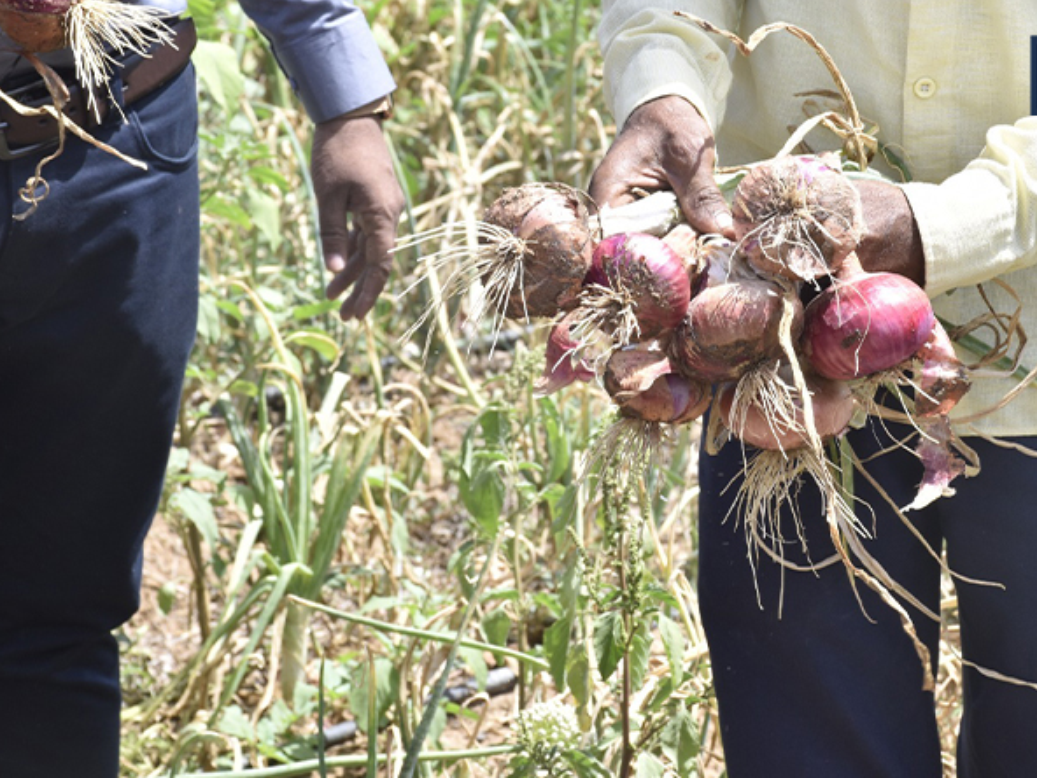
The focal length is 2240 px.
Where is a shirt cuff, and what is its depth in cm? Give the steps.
Pixel: (962, 228)
Edge pixels: (953, 288), (967, 169)
Apparent span = √((967 − 953)² + (288 − 169)²) = 120 px
True span ≈ 8.5 cm
Depth = focal length × true span / apparent span = 2240 × 8.5 / 120 = 158.7 cm
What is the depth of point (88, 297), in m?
1.93
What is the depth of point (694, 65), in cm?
175.3
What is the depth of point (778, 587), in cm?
181.0
